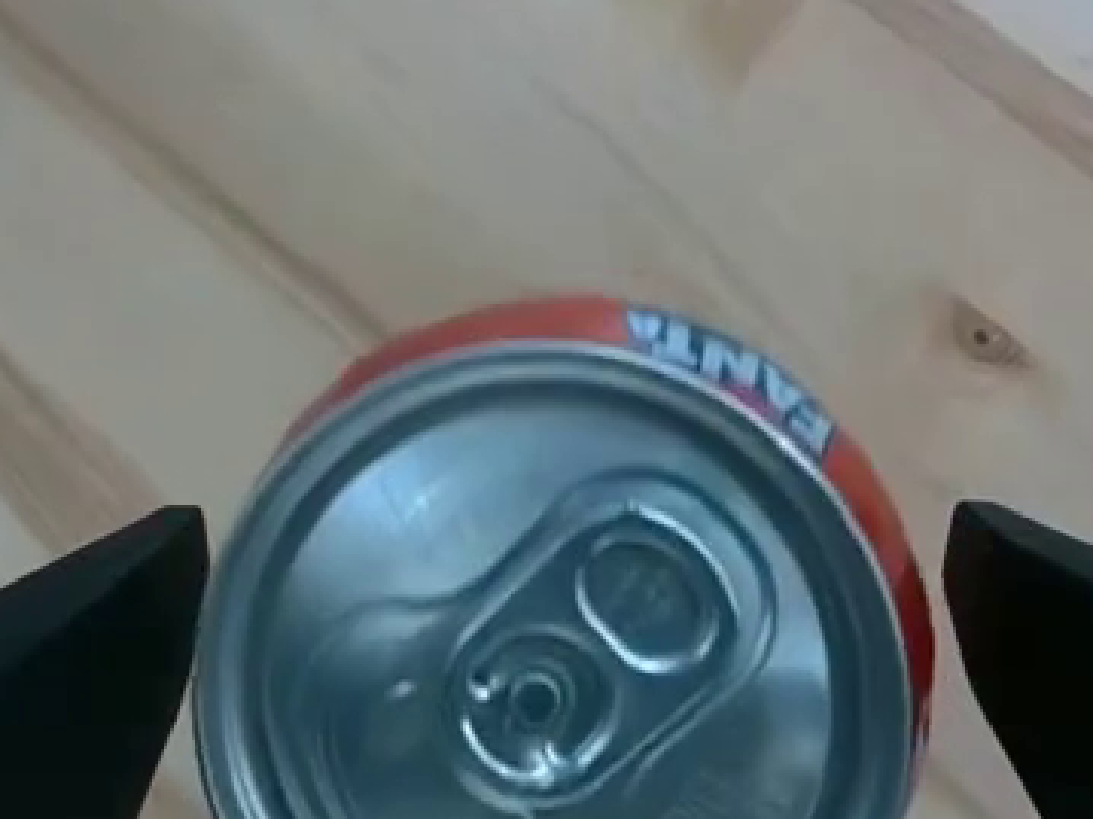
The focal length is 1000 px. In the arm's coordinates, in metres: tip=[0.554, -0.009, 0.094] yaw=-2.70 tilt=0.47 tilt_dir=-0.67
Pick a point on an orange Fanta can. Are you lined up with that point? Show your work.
Orange Fanta can: pixel (567, 656)
Where the gripper would land: (602, 562)
Offset right in the picture: about 0.002 m
Offset up in the picture: about -0.002 m
Picture right, in the arm's axes = (cos(yaw), sin(yaw)) = (cos(-2.70), sin(-2.70)) = (-0.904, -0.427)
Picture up, in the arm's axes = (-sin(yaw), cos(yaw)) = (0.427, -0.904)
Move = offset right * picture right + offset up * picture up = 0.002 * (-0.904, -0.427) + (-0.002) * (0.427, -0.904) = (-0.003, 0.001) m
Goal = tip + move = (0.554, -0.009) + (-0.003, 0.001) = (0.551, -0.008) m
Distance to move = sqrt((-0.003)^2 + 0.001^2) = 0.003 m
Lined up (within 0.02 m)? 0.003 < 0.02, so yes
